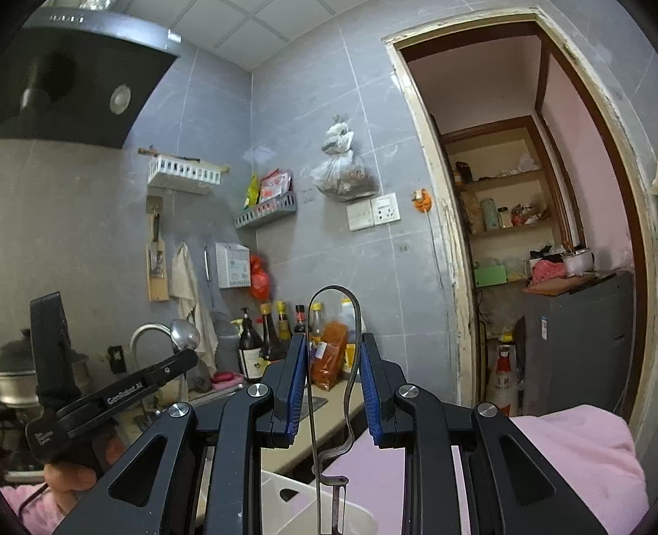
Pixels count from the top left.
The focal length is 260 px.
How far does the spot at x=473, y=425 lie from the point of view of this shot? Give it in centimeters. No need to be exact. 6 centimeters.
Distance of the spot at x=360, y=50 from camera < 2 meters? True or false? True.
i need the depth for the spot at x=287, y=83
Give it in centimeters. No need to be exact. 102 centimeters.
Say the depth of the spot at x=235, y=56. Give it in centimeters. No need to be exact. 103 centimeters.
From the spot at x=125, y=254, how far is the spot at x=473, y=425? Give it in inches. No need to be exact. 35 inches.
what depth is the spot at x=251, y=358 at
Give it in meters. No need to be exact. 0.81 meters.
